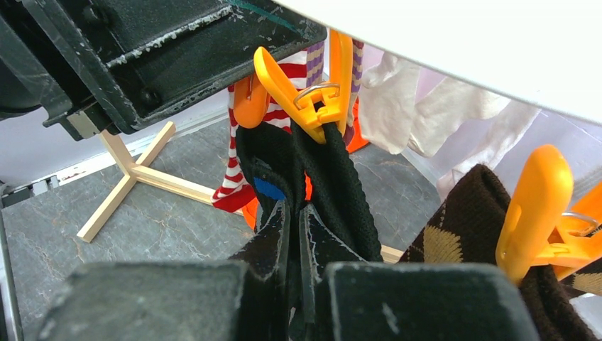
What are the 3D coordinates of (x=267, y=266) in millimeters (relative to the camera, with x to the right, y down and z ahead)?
(-7, 22, 72)

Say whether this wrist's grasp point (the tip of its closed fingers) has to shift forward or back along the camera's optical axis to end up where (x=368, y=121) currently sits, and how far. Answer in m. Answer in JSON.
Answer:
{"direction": "forward", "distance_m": 0.326}

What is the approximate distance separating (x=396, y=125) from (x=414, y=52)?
41.9 centimetres

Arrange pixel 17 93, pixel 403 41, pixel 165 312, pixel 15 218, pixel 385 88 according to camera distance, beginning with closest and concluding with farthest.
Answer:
1. pixel 165 312
2. pixel 403 41
3. pixel 17 93
4. pixel 385 88
5. pixel 15 218

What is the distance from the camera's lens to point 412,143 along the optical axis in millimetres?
476

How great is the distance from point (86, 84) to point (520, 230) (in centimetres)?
14.4

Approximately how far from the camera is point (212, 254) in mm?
509

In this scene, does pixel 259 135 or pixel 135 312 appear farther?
pixel 259 135

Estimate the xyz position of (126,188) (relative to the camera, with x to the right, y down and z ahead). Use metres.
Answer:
(-0.316, 0.031, 0.555)

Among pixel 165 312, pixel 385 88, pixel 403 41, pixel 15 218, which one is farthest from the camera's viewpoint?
pixel 15 218

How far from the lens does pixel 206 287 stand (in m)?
0.03

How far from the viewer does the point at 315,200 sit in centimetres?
13.0

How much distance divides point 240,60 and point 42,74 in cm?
6.5

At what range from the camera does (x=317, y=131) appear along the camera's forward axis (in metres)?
0.12

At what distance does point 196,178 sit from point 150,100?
19.64 inches

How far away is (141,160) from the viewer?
0.57 m

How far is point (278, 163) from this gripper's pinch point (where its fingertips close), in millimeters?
23

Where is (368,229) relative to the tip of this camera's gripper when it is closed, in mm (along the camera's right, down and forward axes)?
(29, 6, -29)

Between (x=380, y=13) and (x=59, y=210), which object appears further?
(x=59, y=210)

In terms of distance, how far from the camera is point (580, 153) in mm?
418

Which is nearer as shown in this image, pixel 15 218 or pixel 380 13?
pixel 380 13

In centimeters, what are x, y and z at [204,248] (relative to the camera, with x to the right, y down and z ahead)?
(-15.9, 12.9, 51.4)

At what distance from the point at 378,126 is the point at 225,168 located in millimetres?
308

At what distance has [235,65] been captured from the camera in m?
0.12

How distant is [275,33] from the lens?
0.383 feet

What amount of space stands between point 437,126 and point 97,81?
0.43 metres

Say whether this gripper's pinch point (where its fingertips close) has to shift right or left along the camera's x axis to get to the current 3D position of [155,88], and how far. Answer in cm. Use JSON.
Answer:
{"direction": "left", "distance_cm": 5.4}
